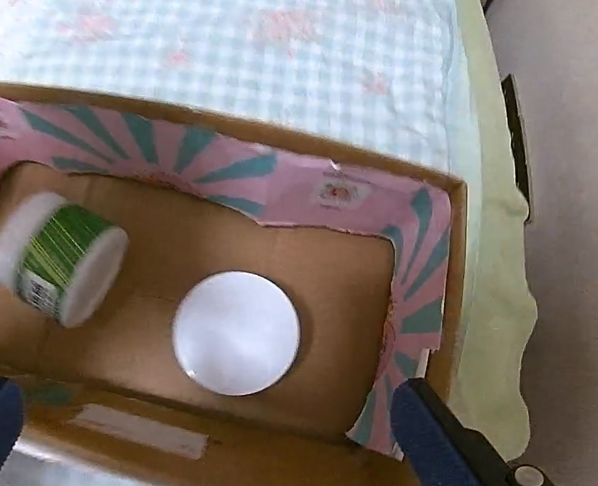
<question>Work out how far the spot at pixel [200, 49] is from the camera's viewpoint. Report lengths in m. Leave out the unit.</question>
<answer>0.320</answer>
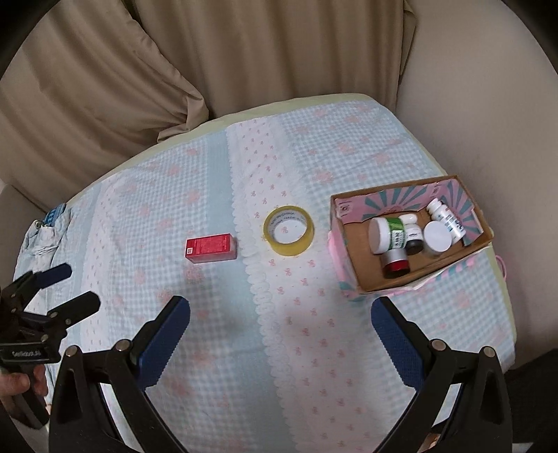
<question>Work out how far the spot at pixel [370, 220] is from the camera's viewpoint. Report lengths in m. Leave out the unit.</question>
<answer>0.421</answer>
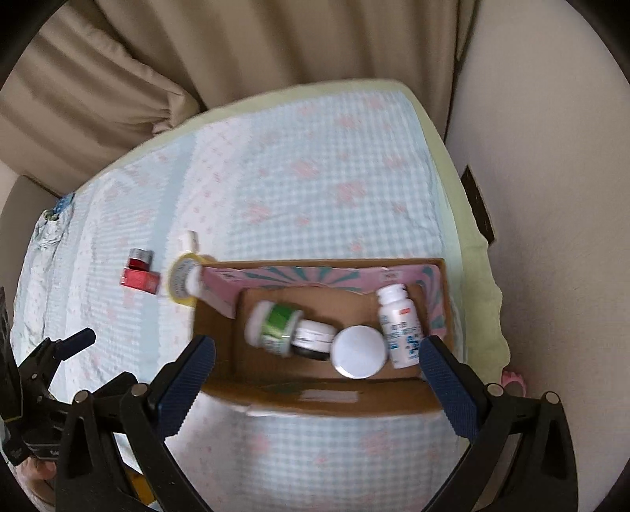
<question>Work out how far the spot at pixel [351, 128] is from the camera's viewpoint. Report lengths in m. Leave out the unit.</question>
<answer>0.438</answer>
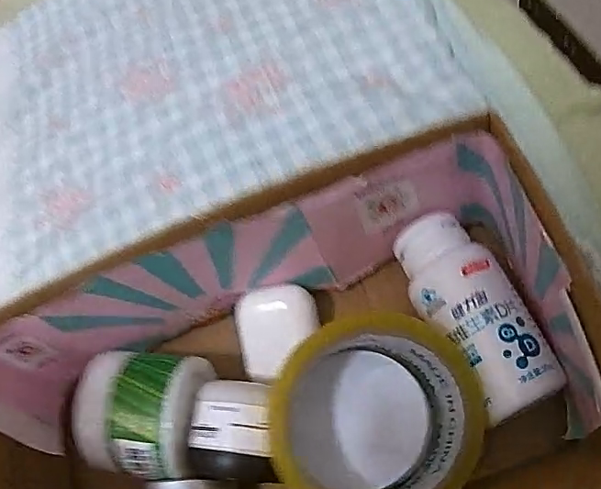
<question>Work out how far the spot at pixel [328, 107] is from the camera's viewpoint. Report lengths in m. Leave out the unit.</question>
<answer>0.379</answer>
